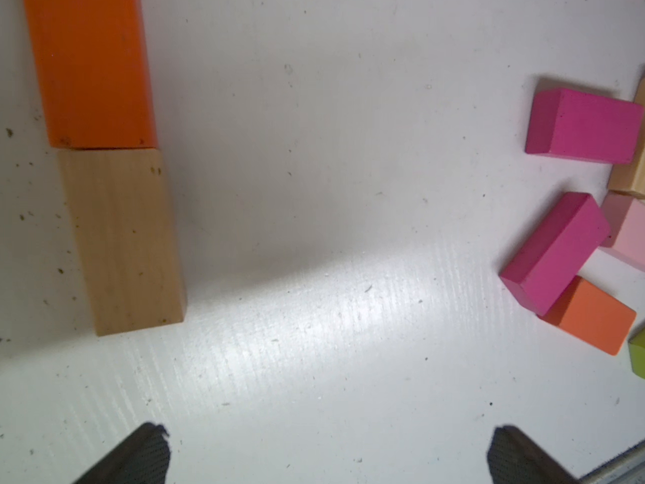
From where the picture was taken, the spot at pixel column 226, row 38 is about 127 millimetres away.
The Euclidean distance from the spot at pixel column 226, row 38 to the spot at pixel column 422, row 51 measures 83 millimetres.
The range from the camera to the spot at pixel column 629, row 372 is 232 millimetres.
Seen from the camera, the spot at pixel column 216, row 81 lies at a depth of 128 millimetres.
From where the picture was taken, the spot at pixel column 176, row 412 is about 145 millimetres away.
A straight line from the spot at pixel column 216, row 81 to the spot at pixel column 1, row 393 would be 135 millimetres long.
